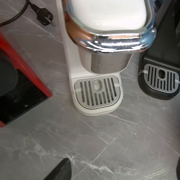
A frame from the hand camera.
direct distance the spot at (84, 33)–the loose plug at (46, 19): 32.6 centimeters.
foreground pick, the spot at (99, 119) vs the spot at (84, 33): The spot at (84, 33).
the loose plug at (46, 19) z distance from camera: 41.0 centimeters.
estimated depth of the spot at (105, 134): 31.1 centimeters.
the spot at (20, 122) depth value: 32.7 centimeters.
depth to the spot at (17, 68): 22.6 centimeters.
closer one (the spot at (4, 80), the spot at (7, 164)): The spot at (4, 80).
